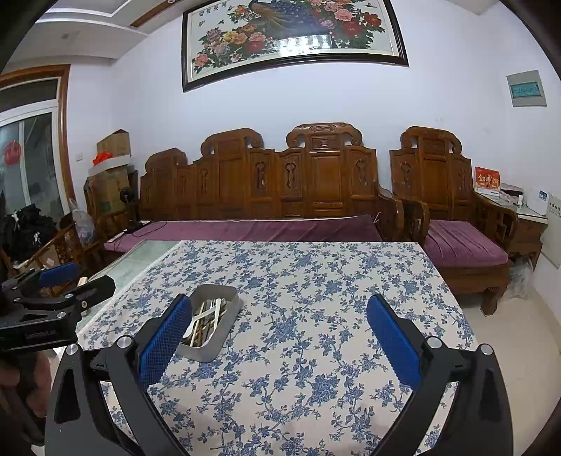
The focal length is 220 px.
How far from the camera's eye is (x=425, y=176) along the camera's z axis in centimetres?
121.1

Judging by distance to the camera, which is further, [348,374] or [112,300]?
[112,300]

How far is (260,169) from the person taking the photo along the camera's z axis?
150.8 cm

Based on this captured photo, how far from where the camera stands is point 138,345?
6.8cm

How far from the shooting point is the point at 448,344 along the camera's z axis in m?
0.318

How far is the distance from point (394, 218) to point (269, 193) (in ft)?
2.958

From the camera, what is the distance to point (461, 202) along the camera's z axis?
1139mm

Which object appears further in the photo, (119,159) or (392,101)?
(119,159)

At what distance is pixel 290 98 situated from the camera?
1319 millimetres

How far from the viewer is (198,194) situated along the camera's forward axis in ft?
5.480

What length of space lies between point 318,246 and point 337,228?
465 mm

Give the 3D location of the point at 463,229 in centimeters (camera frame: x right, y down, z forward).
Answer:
(118.2, -4.8, 100.9)

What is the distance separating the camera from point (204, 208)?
167.1cm

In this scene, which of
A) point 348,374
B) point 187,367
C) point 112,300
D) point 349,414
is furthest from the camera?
point 112,300

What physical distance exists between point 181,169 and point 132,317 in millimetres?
1498

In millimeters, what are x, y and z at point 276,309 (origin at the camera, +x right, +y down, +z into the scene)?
(-7, 183, 524)

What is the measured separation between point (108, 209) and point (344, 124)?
6.968ft

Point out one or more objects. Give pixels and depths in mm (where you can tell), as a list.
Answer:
- tin (210, 324)
- armchair (456, 228): 1027 mm
